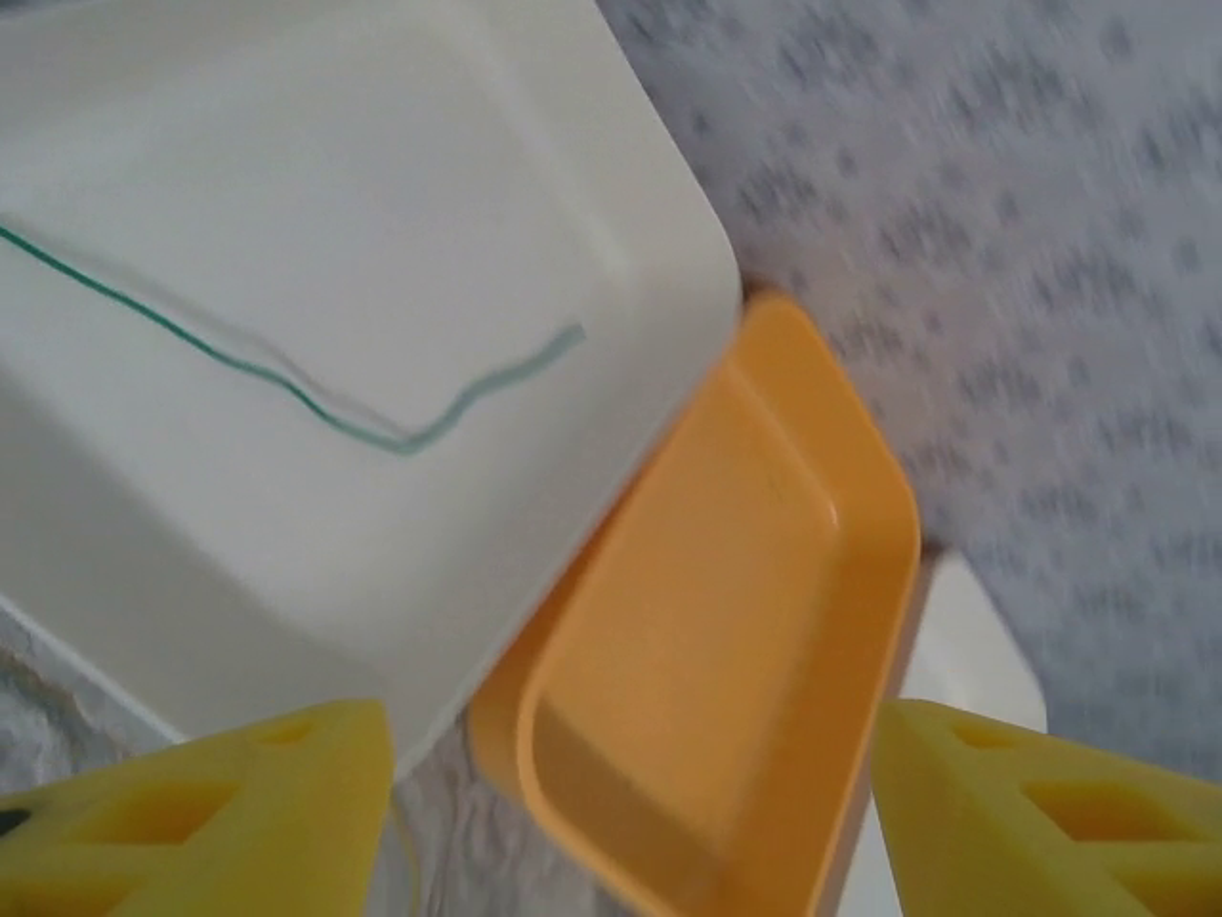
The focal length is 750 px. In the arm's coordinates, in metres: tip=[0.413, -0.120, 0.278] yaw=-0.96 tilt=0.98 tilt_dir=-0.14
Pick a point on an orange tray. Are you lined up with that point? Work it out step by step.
Orange tray: pixel (676, 717)
Spot straight below the gripper: (159, 665)
Offset right in the picture ≈ 0.294 m
Offset up in the picture ≈ -0.044 m
Picture right, in the arm's axes = (cos(yaw), sin(yaw)) = (cos(-0.96), sin(-0.96)) = (0.574, -0.819)
Picture up, in the arm's axes = (-sin(yaw), cos(yaw)) = (0.819, 0.574)
Move = offset right × picture right + offset up × picture up = 0.294 × (0.574, -0.819) + (-0.044) × (0.819, 0.574) = (0.133, -0.266) m
Goal = tip + move = (0.413, -0.120) + (0.133, -0.266) = (0.546, -0.386) m
Distance to move = √(0.133² + (-0.266)²) = 0.297 m
Lined up (within 0.02 m)? 0.297 ≥ 0.02, so no
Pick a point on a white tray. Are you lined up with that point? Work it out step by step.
White tray: pixel (401, 190)
Spot straight below the gripper: (159, 665)
Offset right in the picture ≈ 0.091 m
Offset up in the picture ≈ 0.228 m
Picture right, in the arm's axes = (cos(yaw), sin(yaw)) = (cos(-0.96), sin(-0.96)) = (0.574, -0.819)
Picture up, in the arm's axes = (-sin(yaw), cos(yaw)) = (0.819, 0.574)
Move = offset right × picture right + offset up × picture up = 0.091 × (0.574, -0.819) + 0.228 × (0.819, 0.574) = (0.239, 0.056) m
Goal = tip + move = (0.413, -0.120) + (0.239, 0.056) = (0.652, -0.064) m
Distance to move = √(0.239² + 0.056²) = 0.245 m
Lined up (within 0.02 m)? 0.245 ≥ 0.02, so no
